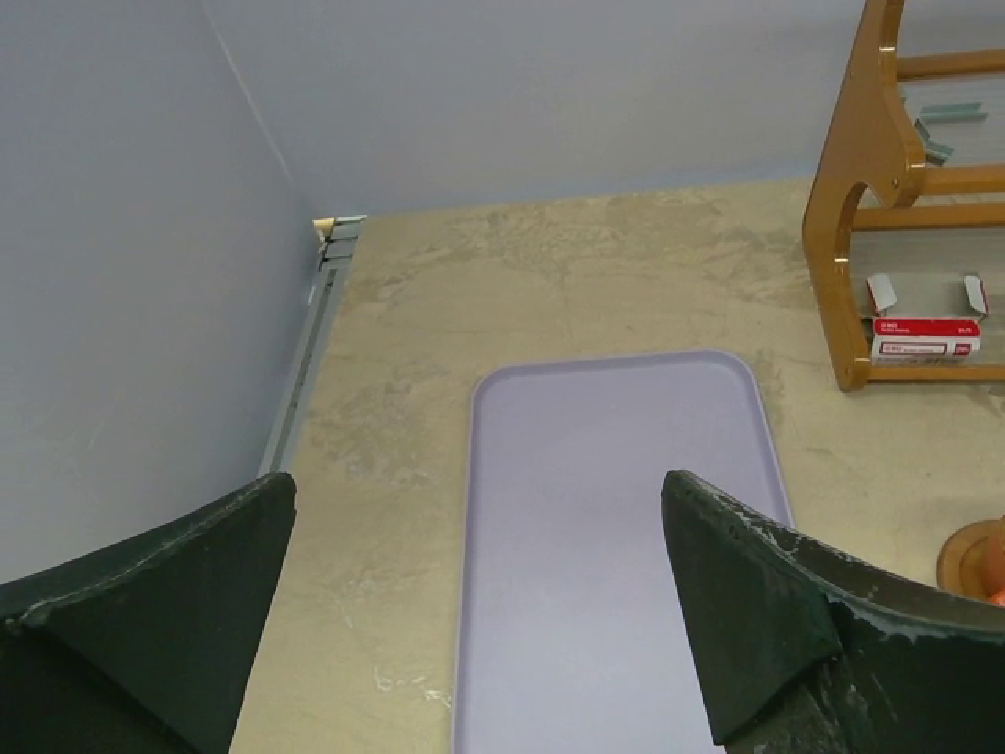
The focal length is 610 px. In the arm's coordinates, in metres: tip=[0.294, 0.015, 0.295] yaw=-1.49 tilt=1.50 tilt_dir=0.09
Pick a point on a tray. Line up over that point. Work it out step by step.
Tray: at (573, 655)
Spot straight below the gripper: (567, 709)
Error right in the image ≈ 0.006 m
Error up in the image ≈ 0.030 m
Image right, in the arm's axes = (cos(yaw), sin(yaw)) = (cos(-1.49), sin(-1.49)) = (0.081, -0.997)
Image up, in the arm's axes = (-sin(yaw), cos(yaw)) = (0.997, 0.081)
Move = error right · image right + error up · image up = 0.006 · (0.081, -0.997) + 0.030 · (0.997, 0.081) = (0.030, -0.004) m
Target = tip + move = (0.294, 0.015) + (0.030, -0.004) = (0.324, 0.011) m
Distance to move = √(0.030² + (-0.004)²) = 0.030 m
Lined up already (within 0.02 m)? 0.030 ≥ 0.02, so no
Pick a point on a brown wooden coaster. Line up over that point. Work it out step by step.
Brown wooden coaster: at (958, 572)
Spot straight below the gripper: (567, 709)
Error right in the image ≈ 0.244 m
Error up in the image ≈ 0.064 m
Image right, in the arm's axes = (cos(yaw), sin(yaw)) = (cos(-1.49), sin(-1.49)) = (0.081, -0.997)
Image up, in the arm's axes = (-sin(yaw), cos(yaw)) = (0.997, 0.081)
Move = error right · image right + error up · image up = 0.244 · (0.081, -0.997) + 0.064 · (0.997, 0.081) = (0.084, -0.238) m
Target = tip + move = (0.294, 0.015) + (0.084, -0.238) = (0.378, -0.223) m
Distance to move = √(0.084² + (-0.238)²) = 0.252 m
Lined up already (within 0.02 m)? 0.252 ≥ 0.02, so no
